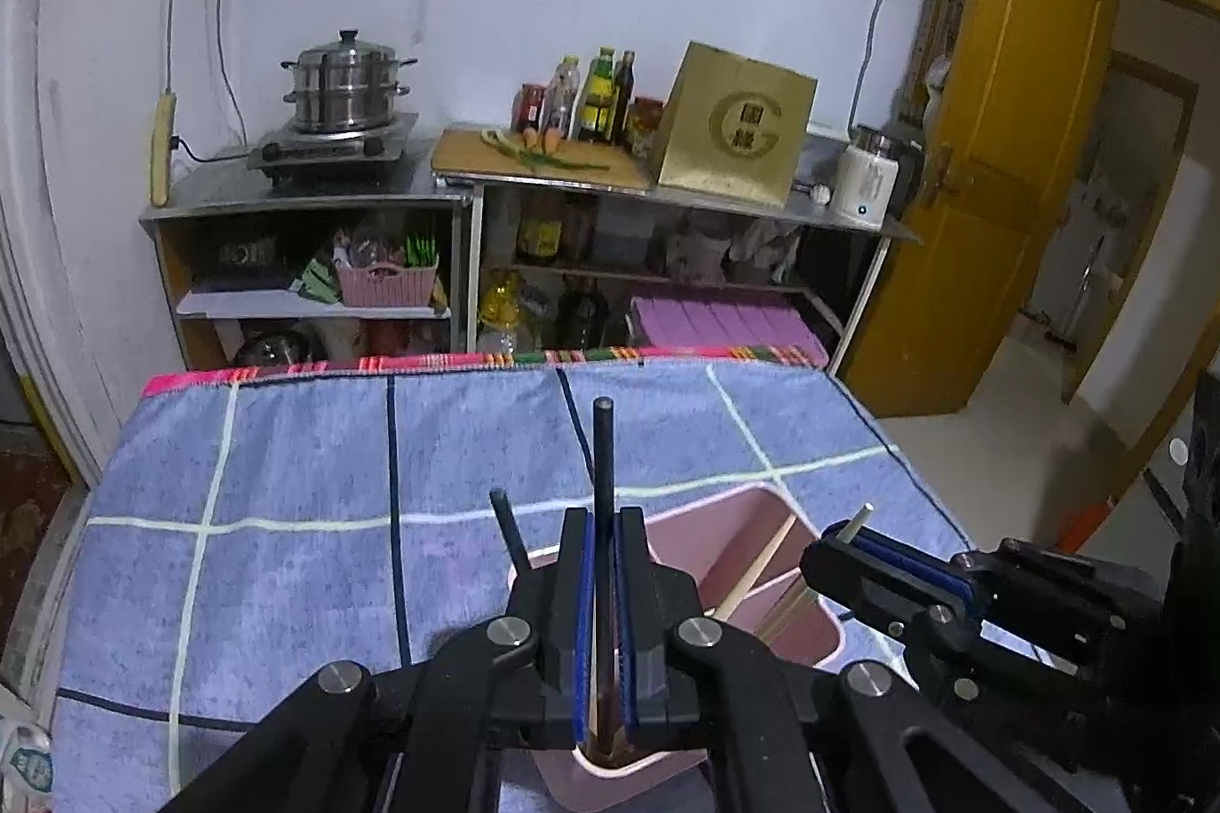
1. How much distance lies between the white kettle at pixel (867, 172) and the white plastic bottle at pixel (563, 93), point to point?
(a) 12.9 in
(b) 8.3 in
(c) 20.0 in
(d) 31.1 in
d
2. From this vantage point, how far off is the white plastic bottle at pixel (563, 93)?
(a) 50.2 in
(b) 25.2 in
a
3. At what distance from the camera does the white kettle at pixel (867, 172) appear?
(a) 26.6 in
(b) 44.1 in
b
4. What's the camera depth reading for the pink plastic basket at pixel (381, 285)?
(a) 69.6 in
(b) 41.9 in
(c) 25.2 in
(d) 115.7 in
b
